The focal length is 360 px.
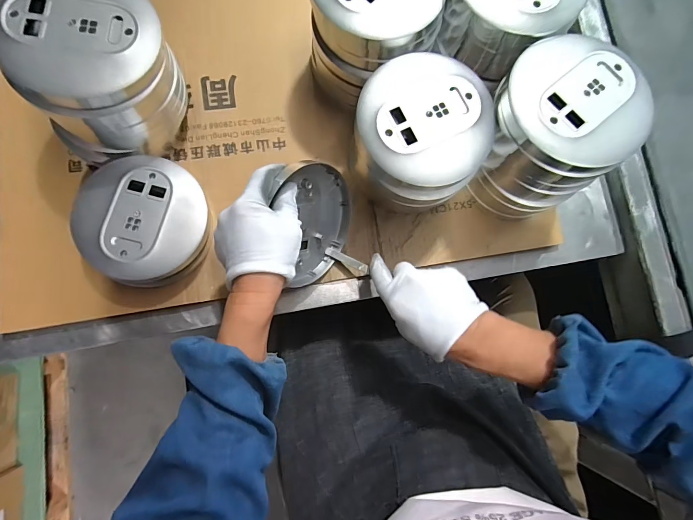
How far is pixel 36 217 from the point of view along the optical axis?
40.1 centimetres

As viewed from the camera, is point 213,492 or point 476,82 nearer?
point 213,492

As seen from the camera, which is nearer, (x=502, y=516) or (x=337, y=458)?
(x=502, y=516)

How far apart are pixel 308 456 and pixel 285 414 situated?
0.217ft

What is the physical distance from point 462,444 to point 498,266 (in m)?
0.213

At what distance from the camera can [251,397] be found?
0.288 meters

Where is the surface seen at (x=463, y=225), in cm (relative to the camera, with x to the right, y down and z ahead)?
(14.7, -4.3, 44.9)

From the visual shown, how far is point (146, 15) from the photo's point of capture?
32.2 centimetres

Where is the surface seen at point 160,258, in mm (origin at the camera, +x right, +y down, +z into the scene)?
(-190, -1, 367)

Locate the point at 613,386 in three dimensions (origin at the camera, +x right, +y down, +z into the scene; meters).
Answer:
(0.205, 0.097, 0.275)

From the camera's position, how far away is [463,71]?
1.135 feet

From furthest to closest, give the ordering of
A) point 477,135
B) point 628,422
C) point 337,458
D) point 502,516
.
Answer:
point 337,458, point 477,135, point 628,422, point 502,516

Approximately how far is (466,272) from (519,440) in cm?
20.6

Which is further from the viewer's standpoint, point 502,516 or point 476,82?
point 476,82

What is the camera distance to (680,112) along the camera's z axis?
0.459 meters

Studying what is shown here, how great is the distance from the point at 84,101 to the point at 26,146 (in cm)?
14.6

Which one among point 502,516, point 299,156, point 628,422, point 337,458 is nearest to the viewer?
point 502,516

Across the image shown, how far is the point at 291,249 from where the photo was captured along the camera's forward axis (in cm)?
31.9

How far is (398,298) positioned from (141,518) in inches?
10.05

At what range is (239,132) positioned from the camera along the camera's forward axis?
44.1 centimetres

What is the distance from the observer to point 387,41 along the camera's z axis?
35.1 cm

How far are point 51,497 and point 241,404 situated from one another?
1.035 metres

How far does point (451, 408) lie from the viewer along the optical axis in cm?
43.1
